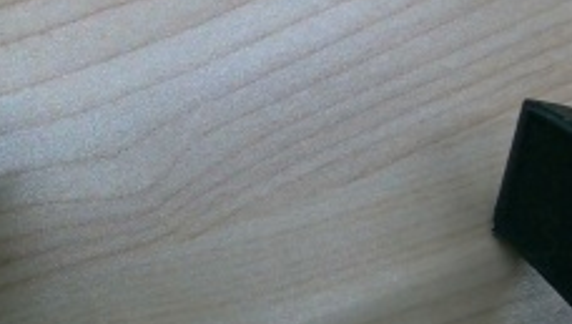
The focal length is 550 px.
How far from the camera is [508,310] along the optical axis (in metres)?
0.114

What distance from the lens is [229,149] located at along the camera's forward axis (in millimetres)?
110

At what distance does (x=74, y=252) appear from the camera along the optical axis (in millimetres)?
100

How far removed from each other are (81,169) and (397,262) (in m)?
0.065

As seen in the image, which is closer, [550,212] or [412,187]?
[550,212]

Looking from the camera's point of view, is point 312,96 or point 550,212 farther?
point 312,96

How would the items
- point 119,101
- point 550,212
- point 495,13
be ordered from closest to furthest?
1. point 550,212
2. point 119,101
3. point 495,13

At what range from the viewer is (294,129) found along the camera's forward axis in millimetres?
114

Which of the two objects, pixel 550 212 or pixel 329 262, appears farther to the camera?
pixel 329 262

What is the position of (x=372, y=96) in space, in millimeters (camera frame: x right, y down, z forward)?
(18, -14, 118)

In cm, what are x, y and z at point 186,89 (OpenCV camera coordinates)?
(-2.1, -1.5, 11.2)

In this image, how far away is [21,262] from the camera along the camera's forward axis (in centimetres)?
9.9

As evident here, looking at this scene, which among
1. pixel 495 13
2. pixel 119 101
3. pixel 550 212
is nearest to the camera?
pixel 550 212

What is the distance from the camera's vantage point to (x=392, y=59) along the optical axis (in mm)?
122

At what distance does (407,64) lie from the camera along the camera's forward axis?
12.2 cm

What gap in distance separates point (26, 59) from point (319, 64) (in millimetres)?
63

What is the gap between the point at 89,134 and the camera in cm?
10.6

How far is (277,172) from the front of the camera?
0.112 metres

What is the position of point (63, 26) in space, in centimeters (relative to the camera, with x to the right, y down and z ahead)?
(-4.8, -2.9, 11.1)

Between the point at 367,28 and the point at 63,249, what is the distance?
0.079 m

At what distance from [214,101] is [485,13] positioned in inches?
2.55
